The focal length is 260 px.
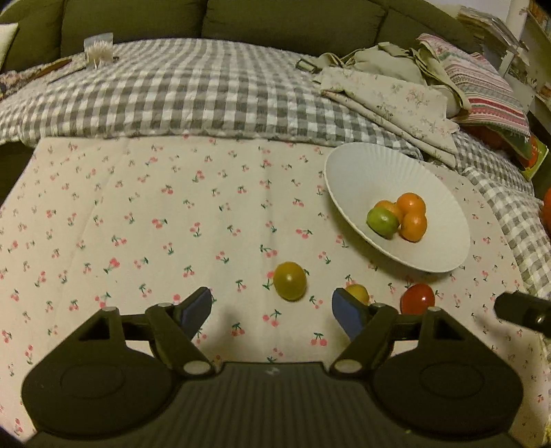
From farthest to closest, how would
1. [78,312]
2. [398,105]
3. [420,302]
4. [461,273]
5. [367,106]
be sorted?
[398,105], [367,106], [461,273], [420,302], [78,312]

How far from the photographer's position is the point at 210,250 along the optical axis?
23.5 cm

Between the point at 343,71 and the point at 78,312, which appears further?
the point at 343,71

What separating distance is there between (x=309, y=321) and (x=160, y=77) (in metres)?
0.406

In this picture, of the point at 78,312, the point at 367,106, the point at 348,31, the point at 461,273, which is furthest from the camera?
the point at 348,31

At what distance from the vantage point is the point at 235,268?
0.747ft

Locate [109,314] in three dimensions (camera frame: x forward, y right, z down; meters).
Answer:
(0.081, -0.063, 0.032)

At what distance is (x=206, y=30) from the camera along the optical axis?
617 millimetres

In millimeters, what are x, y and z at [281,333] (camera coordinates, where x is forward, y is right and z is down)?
(198, 8, 83)

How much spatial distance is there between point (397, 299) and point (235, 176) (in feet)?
0.757

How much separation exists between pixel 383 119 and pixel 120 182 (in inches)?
16.57

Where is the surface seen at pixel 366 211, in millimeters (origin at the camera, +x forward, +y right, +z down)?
(291, 113, -24)

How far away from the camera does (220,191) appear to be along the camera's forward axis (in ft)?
0.928

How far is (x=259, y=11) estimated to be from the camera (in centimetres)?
57.8

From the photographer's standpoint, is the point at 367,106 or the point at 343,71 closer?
the point at 367,106

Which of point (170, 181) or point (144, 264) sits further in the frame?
point (170, 181)

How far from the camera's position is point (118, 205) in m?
0.249

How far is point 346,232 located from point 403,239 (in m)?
0.070

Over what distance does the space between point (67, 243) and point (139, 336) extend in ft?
0.674

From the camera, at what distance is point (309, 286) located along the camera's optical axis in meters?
0.230

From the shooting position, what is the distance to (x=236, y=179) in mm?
299

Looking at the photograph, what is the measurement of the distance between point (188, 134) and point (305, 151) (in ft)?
0.559

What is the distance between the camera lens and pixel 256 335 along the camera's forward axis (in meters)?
0.193
